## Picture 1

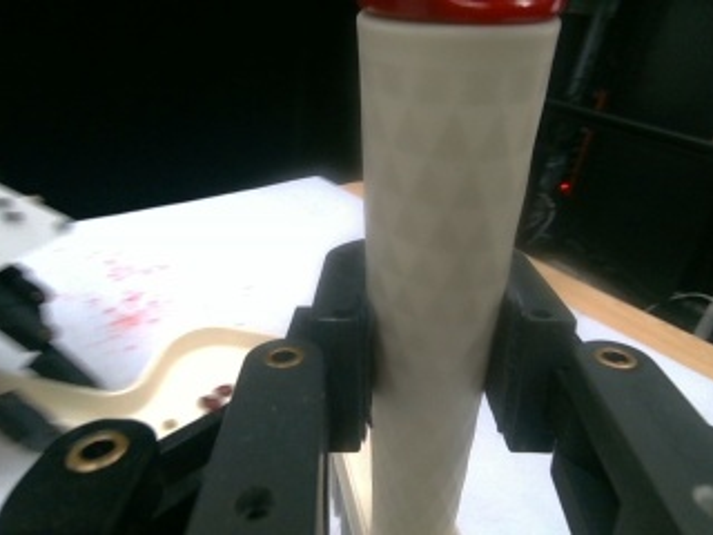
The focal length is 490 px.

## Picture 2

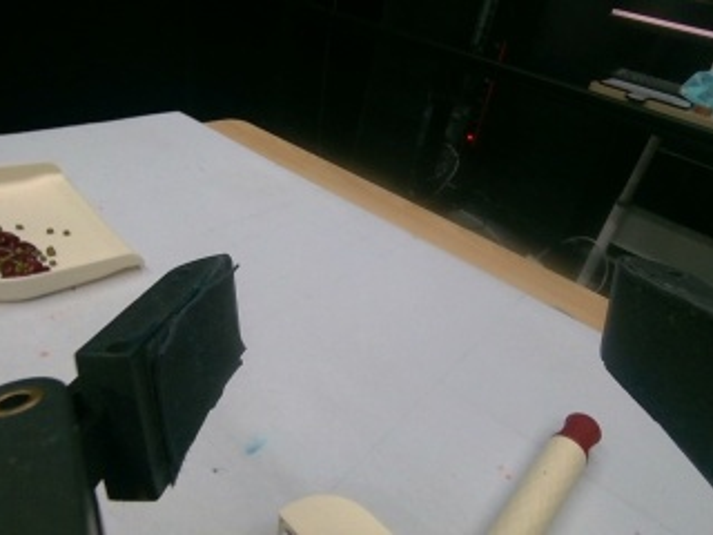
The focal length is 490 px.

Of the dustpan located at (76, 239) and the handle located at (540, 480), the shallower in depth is the handle.
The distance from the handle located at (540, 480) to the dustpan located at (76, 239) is 367 mm.
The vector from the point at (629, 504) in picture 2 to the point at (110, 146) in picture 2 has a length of 569 mm.
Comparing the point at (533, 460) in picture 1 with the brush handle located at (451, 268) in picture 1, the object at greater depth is the point at (533, 460) in picture 1.
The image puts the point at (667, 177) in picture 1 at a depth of 1582 mm.
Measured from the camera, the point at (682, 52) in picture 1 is 1586 mm away.
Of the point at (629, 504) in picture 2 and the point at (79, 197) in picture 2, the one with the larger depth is the point at (79, 197) in picture 2.
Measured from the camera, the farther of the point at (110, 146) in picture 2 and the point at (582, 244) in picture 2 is the point at (582, 244) in picture 2.
